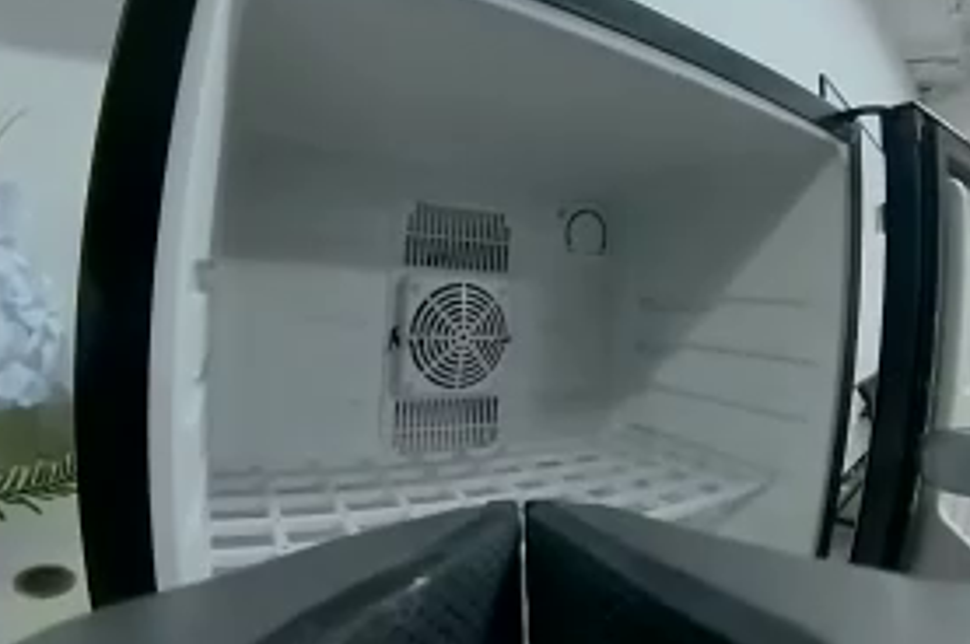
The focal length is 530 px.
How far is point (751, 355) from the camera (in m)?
0.368
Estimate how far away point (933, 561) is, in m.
0.262
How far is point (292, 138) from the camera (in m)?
0.332
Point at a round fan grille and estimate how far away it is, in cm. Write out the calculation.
Position in the image: (456, 344)
Opposite edges: (419, 373), (493, 299)
Size in the image = √((493 − 419)² + (373 − 299)²) = 105 px
True size ≈ 8.0 cm
Distance = focal length × true size ÷ size in the image = 530 × 8.0 ÷ 105 = 40.4 cm
